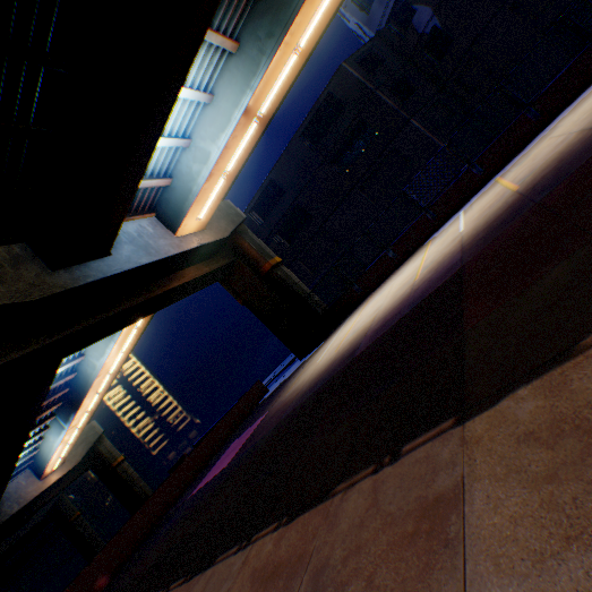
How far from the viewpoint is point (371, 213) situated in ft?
88.1

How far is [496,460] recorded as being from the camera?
2224 mm

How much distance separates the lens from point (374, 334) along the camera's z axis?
8535 millimetres

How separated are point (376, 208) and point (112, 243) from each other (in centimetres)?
1973

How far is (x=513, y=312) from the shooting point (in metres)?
3.58

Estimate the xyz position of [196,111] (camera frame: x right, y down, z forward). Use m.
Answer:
(-3.57, -6.59, 12.53)

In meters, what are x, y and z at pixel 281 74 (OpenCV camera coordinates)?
(-0.52, -7.48, 11.99)

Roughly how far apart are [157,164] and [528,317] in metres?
13.1

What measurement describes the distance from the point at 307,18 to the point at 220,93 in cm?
350

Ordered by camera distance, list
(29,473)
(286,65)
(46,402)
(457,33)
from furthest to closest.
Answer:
1. (29,473)
2. (457,33)
3. (46,402)
4. (286,65)

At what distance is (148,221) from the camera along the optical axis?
47.0ft

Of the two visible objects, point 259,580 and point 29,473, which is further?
point 29,473

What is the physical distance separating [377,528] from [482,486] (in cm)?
87

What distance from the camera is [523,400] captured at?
2.46 m

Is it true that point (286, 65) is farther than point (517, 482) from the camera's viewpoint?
Yes

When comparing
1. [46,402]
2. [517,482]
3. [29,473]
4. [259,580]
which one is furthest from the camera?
[29,473]

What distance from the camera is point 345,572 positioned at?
2509 mm

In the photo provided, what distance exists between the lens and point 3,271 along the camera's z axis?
9120 mm

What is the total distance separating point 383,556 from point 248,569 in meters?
2.17

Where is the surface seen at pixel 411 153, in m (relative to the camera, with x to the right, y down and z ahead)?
(7.65, -9.62, 24.62)

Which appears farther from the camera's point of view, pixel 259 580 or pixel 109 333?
pixel 109 333

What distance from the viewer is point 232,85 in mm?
11790

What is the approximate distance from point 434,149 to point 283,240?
13.2m
